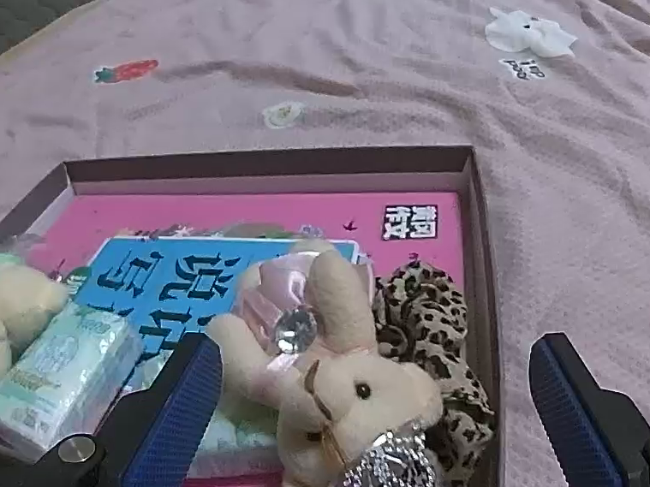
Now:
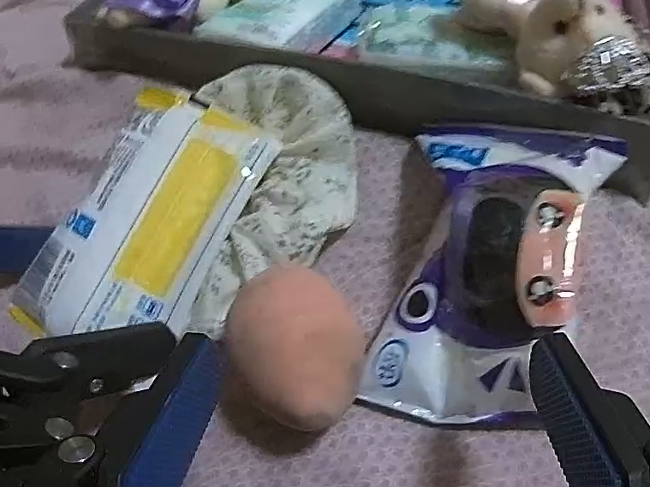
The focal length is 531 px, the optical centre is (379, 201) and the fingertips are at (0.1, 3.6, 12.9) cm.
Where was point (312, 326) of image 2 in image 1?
out of view
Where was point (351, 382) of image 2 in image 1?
out of view
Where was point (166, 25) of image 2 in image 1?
out of view
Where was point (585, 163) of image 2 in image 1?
out of view
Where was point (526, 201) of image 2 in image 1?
out of view
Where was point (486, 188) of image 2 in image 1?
out of view
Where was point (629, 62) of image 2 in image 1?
[398, 483]
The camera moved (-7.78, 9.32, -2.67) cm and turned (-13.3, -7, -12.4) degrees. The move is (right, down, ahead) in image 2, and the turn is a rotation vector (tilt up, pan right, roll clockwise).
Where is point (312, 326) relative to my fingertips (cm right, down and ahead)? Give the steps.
Match in image 1: out of view, so can't triangulate
Depth by eye ≈ 13.2 cm
Right of the camera = (x - centre x) · depth / focal length = (312 - 379) · 13.2 / 531 = -1.7 cm
Down from the camera = (y - centre y) · depth / focal length = (326 - 201) · 13.2 / 531 = 3.1 cm
Offset = (right, down, depth) - fingertips = (-1.7, 3.1, 13.2) - (0.1, 3.6, 12.9) = (-1.8, -0.5, 0.3) cm
Between the fingers? yes
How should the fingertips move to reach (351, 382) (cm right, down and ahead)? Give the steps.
Match in image 1: out of view, so can't triangulate
Depth by eye ≈ 13.0 cm
Right of the camera ≈ -0.7 cm
Down from the camera ≈ 4.6 cm
Offset = (right, down, depth) - fingertips = (-0.7, 4.6, 13.0) - (0.1, 3.6, 12.9) = (-0.8, 1.0, 0.1) cm
Between the fingers? yes
